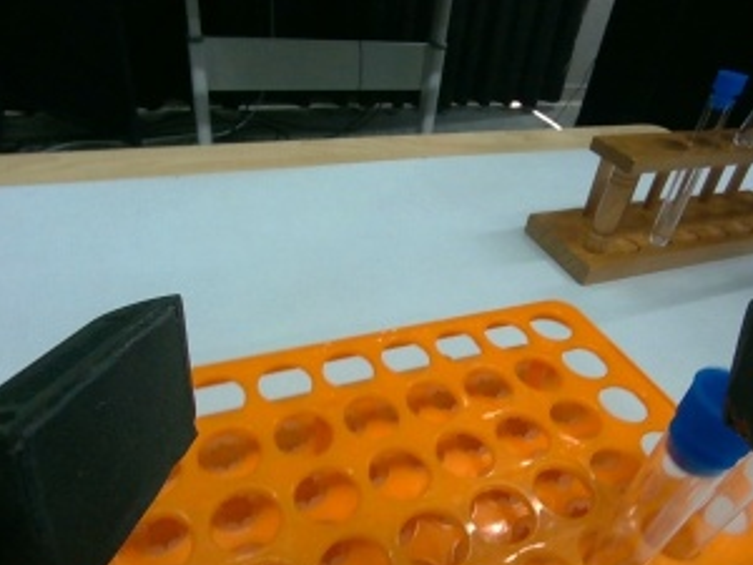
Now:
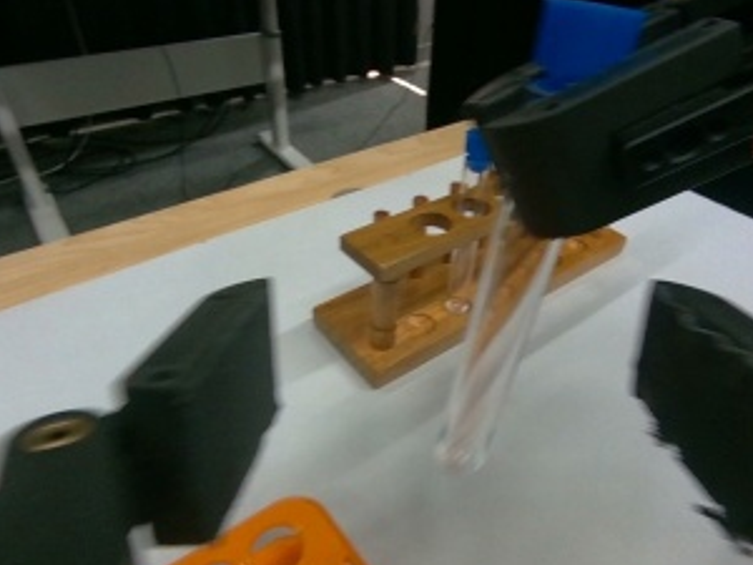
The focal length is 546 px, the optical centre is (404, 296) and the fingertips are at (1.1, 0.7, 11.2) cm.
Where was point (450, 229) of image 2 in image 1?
[688, 151]
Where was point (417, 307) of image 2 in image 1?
[626, 232]
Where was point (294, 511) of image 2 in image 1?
[560, 308]
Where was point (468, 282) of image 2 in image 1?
[671, 224]
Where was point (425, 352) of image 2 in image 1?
[629, 267]
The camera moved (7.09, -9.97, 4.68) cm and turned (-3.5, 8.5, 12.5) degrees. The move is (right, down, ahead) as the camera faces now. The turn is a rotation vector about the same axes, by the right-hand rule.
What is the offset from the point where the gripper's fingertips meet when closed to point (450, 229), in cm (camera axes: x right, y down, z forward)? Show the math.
Match in image 1: (688, 151)
Lens distortion: small
Without the rotation = (688, 151) rotated by (3.5, -8.5, -12.5) degrees = (558, 77)
Disparity in y = 77 - 229 = -152 px
Pixels from centre = 77 - 296 = -219 px
Depth = (focal length * move down - pixels from centre * move ahead) / disparity = (546 * (-9.97) - (-219) * 4.68) / (-152) = (-5443.62 - (-1024.92)) / (-152) = -4418.7 / (-152) = 29.1 cm
Right of the camera = (x - centre x) * depth / focal length = (450 - 404) * 29.1 / 546 = 2.5 cm
Down from the camera = (y - centre y) * depth / focal length = (229 - 296) * 29.1 / 546 = -3.6 cm
Offset = (right, down, depth) - fingertips = (2.5, -3.6, 29.1) - (1.1, 0.7, 11.2) = (1.4, -4.3, 17.9) cm
Between the fingers? no
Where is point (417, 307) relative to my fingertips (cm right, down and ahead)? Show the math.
Match in image 1: (626, 232)
Lens distortion: small
Without the rotation = (626, 232) rotated by (3.5, -8.5, -12.5) degrees = (517, 165)
Disparity in y = 165 - 307 = -142 px
Pixels from centre = 165 - 296 = -131 px
Depth = (focal length * move down - pixels from centre * move ahead) / disparity = (546 * (-9.97) - (-131) * 4.68) / (-142) = (-5443.62 - (-613.08)) / (-142) = -4830.54 / (-142) = 34.0 cm
Right of the camera = (x - centre x) * depth / focal length = (417 - 404) * 34.0 / 546 = 0.8 cm
Down from the camera = (y - centre y) * depth / focal length = (307 - 296) * 34.0 / 546 = 0.7 cm
Offset = (right, down, depth) - fingertips = (0.8, 0.7, 34.0) - (1.1, 0.7, 11.2) = (-0.3, 0.0, 22.8) cm
Between the fingers? no
